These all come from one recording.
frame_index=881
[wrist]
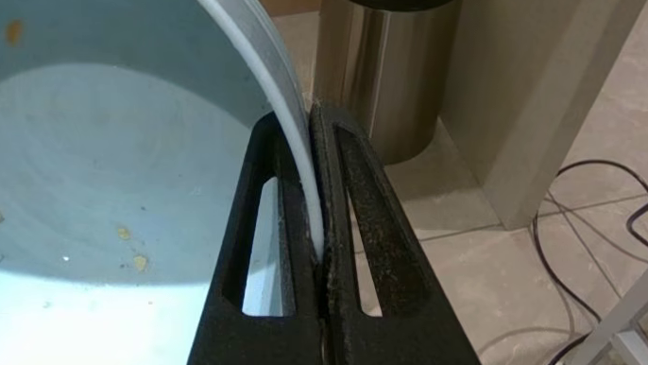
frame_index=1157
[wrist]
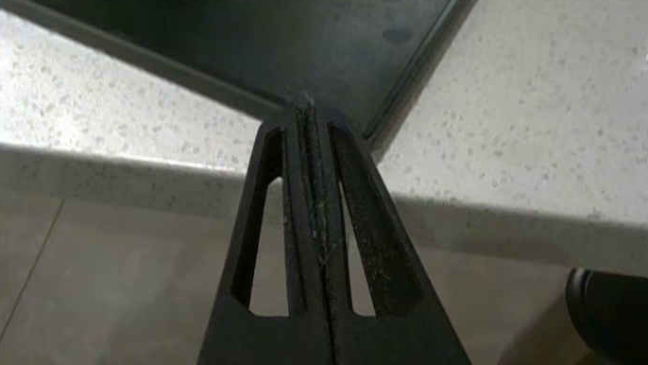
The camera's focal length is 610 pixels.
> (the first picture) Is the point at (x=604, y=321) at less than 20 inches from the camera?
Nope
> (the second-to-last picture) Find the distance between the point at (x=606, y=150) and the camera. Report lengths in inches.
Approximately 41.8 inches
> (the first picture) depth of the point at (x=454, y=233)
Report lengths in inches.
Approximately 37.2 inches
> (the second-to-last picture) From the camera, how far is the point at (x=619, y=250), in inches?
Approximately 37.2 inches
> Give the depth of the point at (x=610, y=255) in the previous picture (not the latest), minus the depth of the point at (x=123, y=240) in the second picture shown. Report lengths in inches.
-10.0 inches
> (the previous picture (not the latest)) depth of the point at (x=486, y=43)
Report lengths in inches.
Approximately 35.1 inches
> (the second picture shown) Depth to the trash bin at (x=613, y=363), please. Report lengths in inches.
Approximately 31.2 inches
